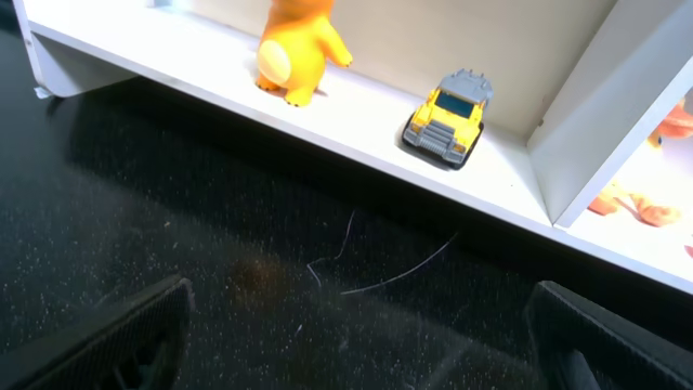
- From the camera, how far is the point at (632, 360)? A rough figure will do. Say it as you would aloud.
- Six centimetres
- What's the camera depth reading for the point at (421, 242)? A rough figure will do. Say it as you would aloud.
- Thirty-seven centimetres
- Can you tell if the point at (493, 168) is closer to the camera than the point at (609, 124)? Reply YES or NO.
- NO
